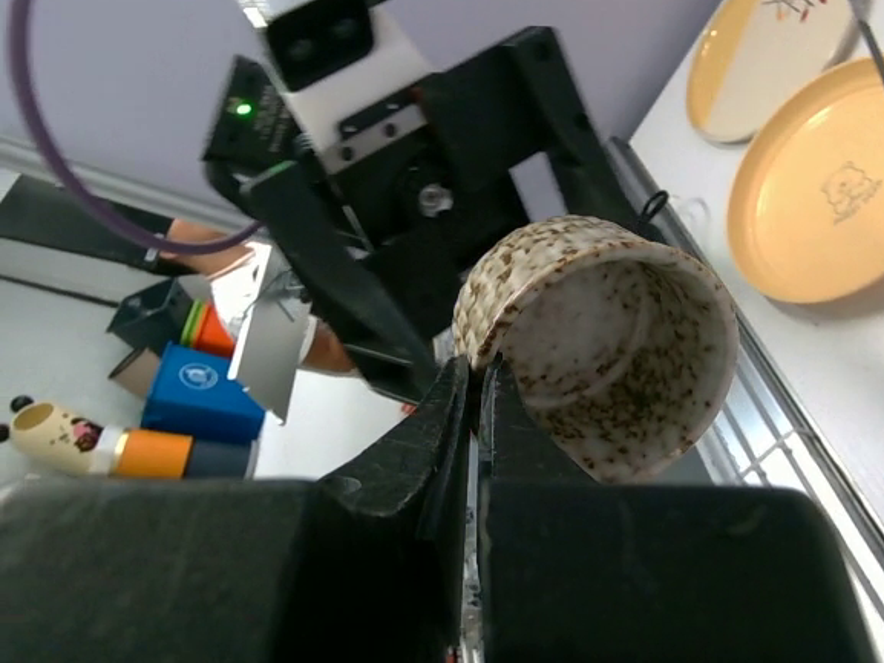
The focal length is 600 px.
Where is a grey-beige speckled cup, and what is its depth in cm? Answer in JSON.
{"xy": [610, 325], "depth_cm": 18.4}
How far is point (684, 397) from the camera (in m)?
0.173
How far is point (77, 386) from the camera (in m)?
2.521
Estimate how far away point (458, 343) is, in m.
0.157
